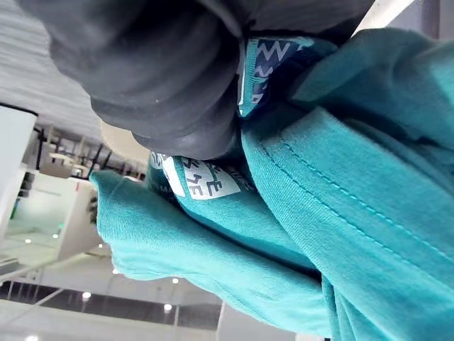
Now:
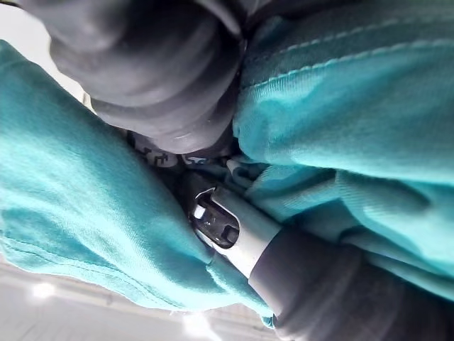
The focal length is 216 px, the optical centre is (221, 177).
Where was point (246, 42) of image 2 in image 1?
on the gripper
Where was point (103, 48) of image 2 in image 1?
on the gripper
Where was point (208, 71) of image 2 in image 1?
on the gripper
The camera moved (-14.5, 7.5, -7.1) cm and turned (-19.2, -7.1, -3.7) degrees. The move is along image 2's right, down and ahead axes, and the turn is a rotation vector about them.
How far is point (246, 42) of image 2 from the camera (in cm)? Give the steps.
Same point in image 1: it moves with the camera, so can't triangulate
Depth: about 6.7 cm
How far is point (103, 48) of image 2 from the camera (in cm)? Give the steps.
Same point in image 1: it moves with the camera, so can't triangulate
Depth: about 4.7 cm
